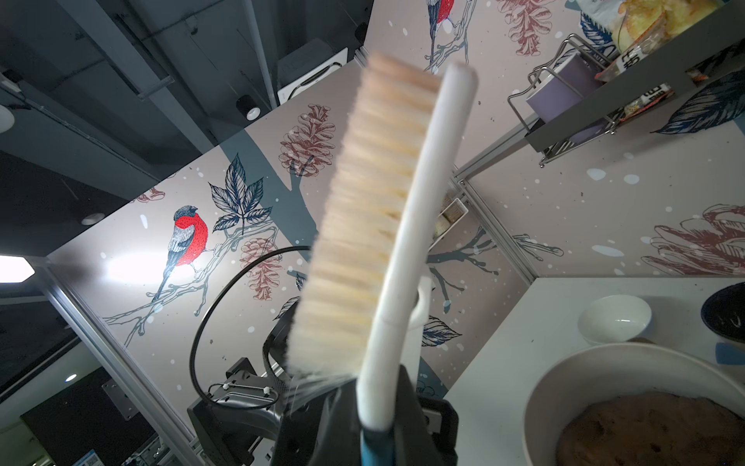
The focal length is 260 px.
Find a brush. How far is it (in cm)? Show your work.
Location: (409, 113)
Edge pixels: (321, 224), (426, 250)
Apparent size = √((426 − 321)² + (250 − 224)²) = 108 px
Actual size ≈ 3.1 cm
Depth = focal length × actual size / apparent size = 260 × 3.1 / 108 = 7.5 cm
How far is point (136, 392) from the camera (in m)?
0.62
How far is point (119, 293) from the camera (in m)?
0.67
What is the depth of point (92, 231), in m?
0.67
